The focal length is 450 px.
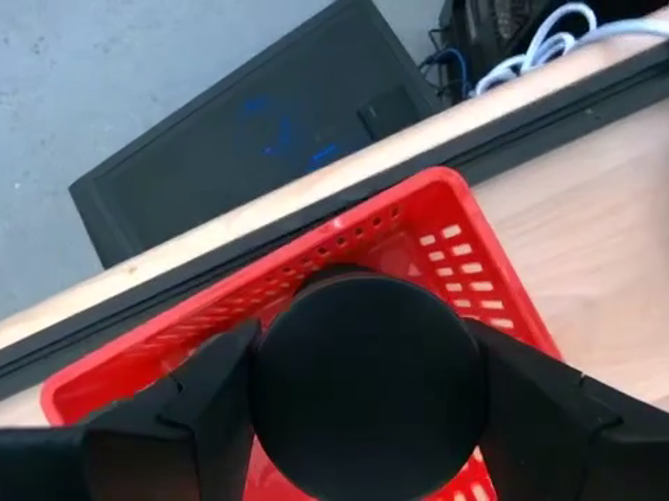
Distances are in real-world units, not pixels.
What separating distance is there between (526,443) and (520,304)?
0.219 feet

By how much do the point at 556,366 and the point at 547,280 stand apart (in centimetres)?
12.3

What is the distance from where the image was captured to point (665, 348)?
0.189 meters

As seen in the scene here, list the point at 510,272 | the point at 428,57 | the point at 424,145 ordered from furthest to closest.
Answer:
the point at 428,57, the point at 424,145, the point at 510,272

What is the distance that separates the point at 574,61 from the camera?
0.611 feet

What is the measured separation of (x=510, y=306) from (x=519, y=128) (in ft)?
0.247

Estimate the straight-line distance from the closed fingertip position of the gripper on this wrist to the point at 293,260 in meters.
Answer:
0.043

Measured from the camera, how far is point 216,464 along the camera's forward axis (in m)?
0.071

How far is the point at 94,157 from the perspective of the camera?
1103 millimetres

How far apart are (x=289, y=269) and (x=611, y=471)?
109mm

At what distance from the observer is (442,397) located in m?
0.089

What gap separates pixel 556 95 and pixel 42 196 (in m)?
1.245

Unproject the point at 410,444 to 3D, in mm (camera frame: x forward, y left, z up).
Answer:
(90, -15, -39)

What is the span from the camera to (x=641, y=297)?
0.624 ft

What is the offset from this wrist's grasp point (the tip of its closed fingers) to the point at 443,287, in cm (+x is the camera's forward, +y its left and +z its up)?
(7.5, -3.8, 0.5)

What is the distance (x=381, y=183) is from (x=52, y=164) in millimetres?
1198

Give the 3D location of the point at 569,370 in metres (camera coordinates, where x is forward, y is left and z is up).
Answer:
(0.078, -0.040, -0.021)

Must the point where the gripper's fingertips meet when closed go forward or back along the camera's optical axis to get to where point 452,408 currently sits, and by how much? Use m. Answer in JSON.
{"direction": "back", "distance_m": 0.020}

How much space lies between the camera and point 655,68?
175mm

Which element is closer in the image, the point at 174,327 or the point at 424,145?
the point at 174,327

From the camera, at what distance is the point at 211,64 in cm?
109.3

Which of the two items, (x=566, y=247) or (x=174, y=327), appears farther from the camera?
(x=566, y=247)

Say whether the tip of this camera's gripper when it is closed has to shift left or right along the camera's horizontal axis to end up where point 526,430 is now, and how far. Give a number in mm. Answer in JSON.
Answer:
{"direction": "right", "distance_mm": 26}

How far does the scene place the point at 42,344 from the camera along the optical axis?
0.594 ft

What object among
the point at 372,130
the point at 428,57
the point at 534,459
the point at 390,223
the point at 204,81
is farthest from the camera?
the point at 204,81

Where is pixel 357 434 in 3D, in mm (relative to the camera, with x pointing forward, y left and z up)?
(90, -5, -37)
